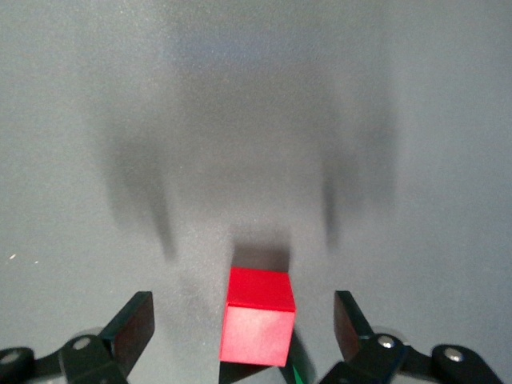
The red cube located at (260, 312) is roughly 3.3 centimetres across.
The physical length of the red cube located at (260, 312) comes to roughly 4.9 centimetres.
